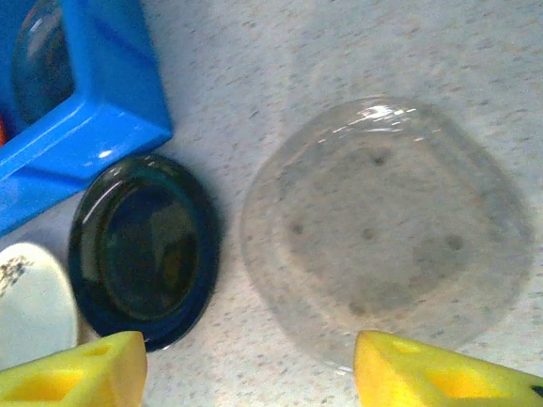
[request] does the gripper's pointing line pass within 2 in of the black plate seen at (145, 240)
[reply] No.
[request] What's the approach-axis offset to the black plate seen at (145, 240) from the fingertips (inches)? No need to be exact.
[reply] Approximately 7 in.
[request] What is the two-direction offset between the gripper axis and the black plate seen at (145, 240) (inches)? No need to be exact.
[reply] Left: 3 in / down: 3 in.
